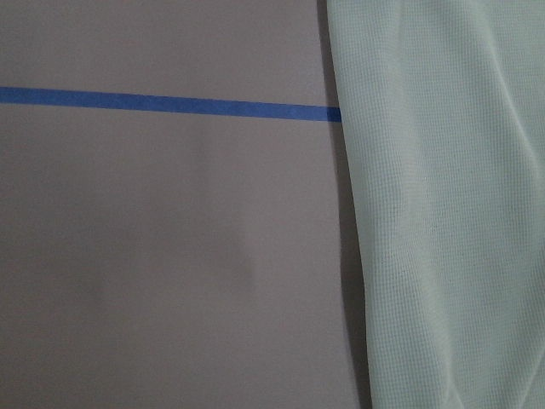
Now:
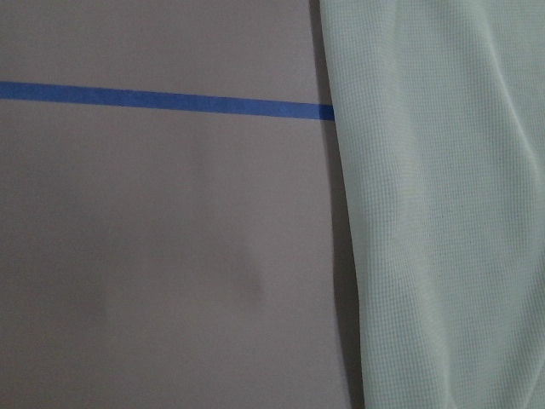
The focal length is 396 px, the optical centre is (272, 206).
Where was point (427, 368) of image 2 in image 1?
[429, 356]
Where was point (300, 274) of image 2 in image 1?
[308, 267]
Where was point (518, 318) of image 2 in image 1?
[518, 310]
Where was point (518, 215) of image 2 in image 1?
[518, 211]
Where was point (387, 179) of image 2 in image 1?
[391, 177]
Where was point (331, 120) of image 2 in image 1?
[338, 122]
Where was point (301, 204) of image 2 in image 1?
[310, 201]
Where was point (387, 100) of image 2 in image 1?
[391, 103]
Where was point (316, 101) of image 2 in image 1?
[324, 104]
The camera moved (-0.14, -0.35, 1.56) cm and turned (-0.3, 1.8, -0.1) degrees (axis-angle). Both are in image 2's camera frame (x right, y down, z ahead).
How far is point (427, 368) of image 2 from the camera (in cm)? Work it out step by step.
In image 1: (429, 356)
Lens distortion: small
Without the rotation = (429, 356) rotated by (0.3, -1.8, 0.1) degrees = (414, 352)
Parallax in y = 352 - 368 = -16 px
Pixels from centre = 352 - 206 = 146 px
Depth = (focal length * move down - pixels from centre * move ahead) / parallax = (396 * (-0.35) - 146 * 1.56) / (-16) = (-138.6 - 227.76) / (-16) = -366.36 / (-16) = 22.9 cm
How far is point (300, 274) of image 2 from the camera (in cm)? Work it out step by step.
In image 1: (308, 267)
Lens distortion: small
Without the rotation = (308, 267) rotated by (0.3, -1.8, 0.1) degrees = (295, 265)
Parallax in y = 265 - 274 = -9 px, too small to triangulate
Estimated depth ≈ 23.1 cm
